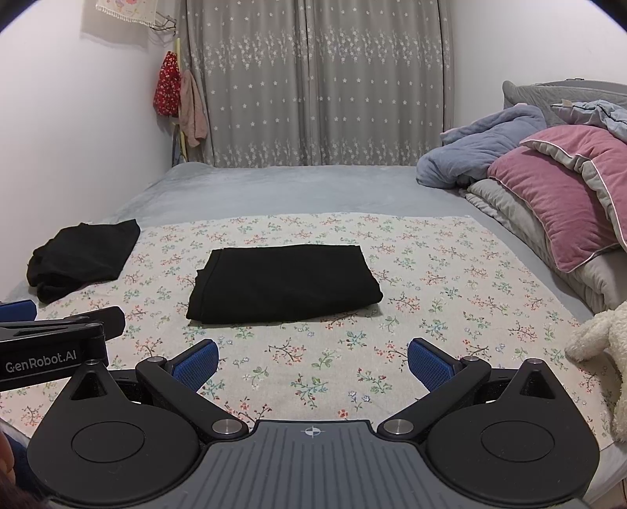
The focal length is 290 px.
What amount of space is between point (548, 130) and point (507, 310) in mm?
554

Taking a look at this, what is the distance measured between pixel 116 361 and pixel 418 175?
1202 mm

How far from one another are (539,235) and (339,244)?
1.651 feet

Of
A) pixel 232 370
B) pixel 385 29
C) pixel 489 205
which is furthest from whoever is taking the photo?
pixel 385 29

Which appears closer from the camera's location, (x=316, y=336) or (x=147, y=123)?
(x=316, y=336)

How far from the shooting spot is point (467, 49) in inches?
61.04

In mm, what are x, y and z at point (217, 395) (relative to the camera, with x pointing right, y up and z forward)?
(-119, -148, 315)

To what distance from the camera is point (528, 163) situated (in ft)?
2.02

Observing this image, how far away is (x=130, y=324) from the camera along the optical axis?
42.3 centimetres

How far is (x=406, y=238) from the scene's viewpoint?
669 millimetres

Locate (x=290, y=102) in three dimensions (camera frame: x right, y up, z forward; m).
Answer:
(-0.206, 1.370, 2.065)

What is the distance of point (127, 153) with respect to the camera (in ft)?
5.34

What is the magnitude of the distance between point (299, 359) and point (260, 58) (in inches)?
95.16

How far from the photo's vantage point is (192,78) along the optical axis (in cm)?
189.5

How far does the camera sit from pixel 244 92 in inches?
79.67

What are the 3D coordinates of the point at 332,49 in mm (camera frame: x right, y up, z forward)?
(132, 1770, 1823)

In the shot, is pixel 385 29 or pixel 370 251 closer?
pixel 370 251

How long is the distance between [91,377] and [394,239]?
658 millimetres

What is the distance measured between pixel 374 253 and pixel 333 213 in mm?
254

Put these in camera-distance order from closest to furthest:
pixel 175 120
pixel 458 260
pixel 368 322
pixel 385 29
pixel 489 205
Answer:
1. pixel 368 322
2. pixel 458 260
3. pixel 489 205
4. pixel 385 29
5. pixel 175 120

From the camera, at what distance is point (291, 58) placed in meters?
1.86

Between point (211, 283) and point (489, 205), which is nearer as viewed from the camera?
point (211, 283)

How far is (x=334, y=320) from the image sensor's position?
16.93 inches
